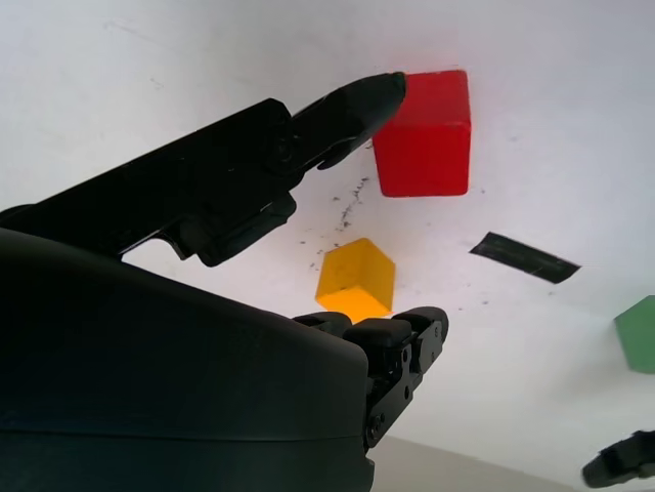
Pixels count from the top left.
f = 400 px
camera depth of the red block at (425, 133):
0.196 m
depth reading for the surface at (356, 241):
0.344 m
the red block at (425, 133) / the surface at (257, 76) distance:
0.114 m
